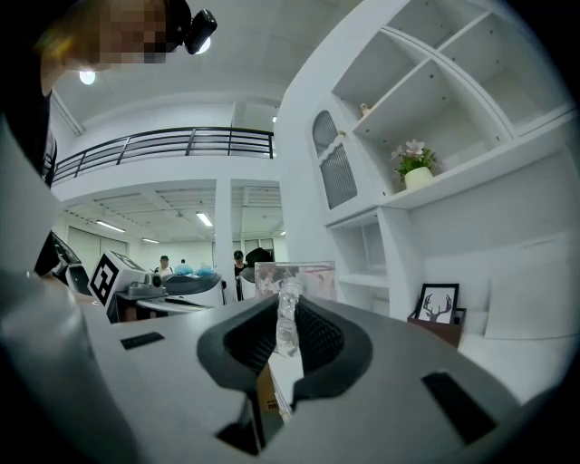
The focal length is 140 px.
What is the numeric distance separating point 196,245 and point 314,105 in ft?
15.40

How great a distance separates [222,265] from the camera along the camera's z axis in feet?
5.40

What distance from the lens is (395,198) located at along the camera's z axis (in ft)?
1.11

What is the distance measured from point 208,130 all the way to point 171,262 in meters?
4.00

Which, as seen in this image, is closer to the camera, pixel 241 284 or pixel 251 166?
pixel 241 284

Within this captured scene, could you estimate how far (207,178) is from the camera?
1.76m

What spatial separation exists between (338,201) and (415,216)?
33.9cm

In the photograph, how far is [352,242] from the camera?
26.38 inches

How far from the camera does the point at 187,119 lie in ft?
6.83

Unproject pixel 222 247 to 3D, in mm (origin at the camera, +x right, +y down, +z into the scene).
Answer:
(-910, 237, 1691)

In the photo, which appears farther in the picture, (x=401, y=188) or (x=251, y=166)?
(x=251, y=166)

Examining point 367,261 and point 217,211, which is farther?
point 217,211

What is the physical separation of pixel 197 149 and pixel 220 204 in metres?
1.34

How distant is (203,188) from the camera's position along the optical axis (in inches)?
92.61

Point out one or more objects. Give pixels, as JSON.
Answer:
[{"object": "glass handle", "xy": [288, 320]}]

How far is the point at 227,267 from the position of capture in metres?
1.66

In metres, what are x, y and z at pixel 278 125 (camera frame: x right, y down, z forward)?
(-0.235, -1.941, 2.178)

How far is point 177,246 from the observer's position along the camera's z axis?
3659 millimetres
